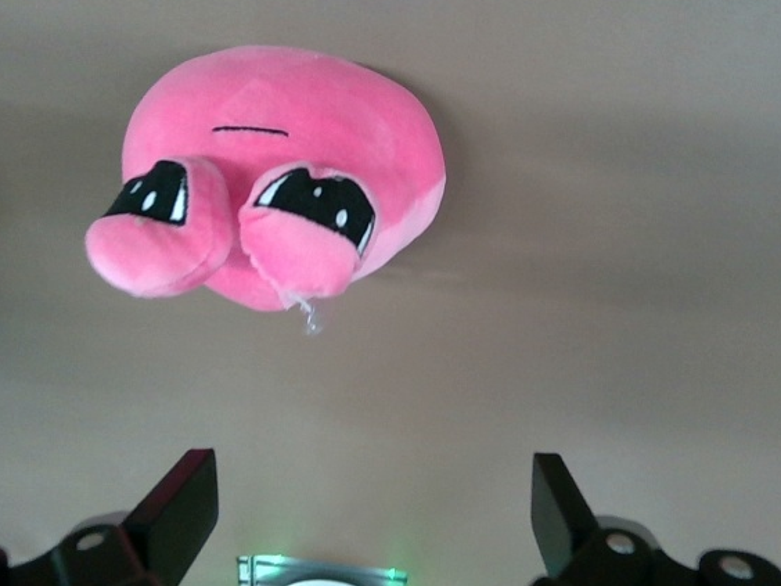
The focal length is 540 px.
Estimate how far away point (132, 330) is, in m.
0.468
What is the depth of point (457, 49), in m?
0.352
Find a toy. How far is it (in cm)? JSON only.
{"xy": [284, 166], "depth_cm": 22.3}
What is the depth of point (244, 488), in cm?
55.7
